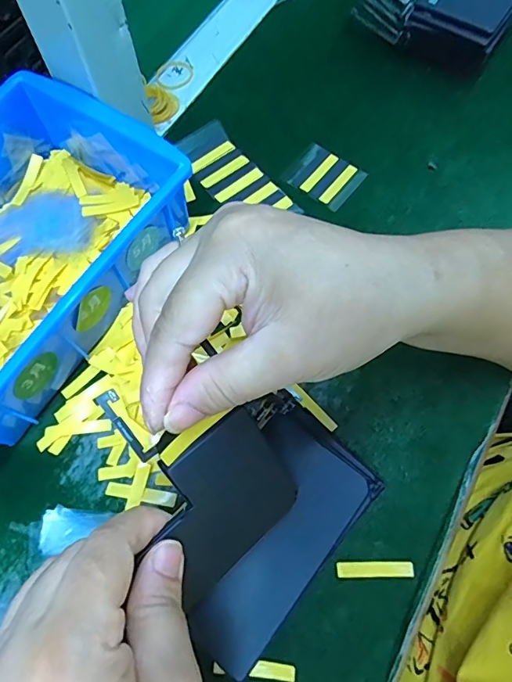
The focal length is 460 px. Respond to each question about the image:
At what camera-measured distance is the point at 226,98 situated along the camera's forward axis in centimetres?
38.0

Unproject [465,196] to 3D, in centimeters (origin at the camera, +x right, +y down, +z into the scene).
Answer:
(15.0, -10.3, 33.0)

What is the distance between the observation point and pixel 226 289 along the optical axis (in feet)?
0.496

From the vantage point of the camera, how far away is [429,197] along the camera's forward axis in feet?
1.087

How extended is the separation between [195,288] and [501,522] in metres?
0.257

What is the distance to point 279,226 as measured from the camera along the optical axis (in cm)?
15.2

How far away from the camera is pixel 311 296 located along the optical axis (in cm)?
14.9

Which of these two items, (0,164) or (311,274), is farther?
(0,164)

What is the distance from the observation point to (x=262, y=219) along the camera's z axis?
15.2 centimetres

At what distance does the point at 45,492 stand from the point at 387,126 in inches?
13.66

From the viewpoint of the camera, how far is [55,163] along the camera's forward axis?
326mm

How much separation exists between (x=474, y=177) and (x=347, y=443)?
22.0 cm

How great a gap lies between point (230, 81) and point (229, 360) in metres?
0.319

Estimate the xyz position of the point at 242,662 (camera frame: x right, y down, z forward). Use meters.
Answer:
(-0.006, 0.143, 0.206)

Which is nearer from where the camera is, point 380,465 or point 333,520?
point 333,520

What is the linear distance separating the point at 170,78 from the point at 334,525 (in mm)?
362

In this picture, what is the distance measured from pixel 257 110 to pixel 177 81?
0.234 feet

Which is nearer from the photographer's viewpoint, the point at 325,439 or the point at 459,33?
the point at 325,439

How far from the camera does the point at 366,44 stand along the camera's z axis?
15.57 inches

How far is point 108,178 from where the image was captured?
32.0 centimetres

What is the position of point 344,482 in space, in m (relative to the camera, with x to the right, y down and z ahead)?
(0.045, 0.071, 0.234)

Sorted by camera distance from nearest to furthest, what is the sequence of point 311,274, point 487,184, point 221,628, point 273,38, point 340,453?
point 311,274 → point 221,628 → point 340,453 → point 487,184 → point 273,38

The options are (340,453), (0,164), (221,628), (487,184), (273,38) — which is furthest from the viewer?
(273,38)
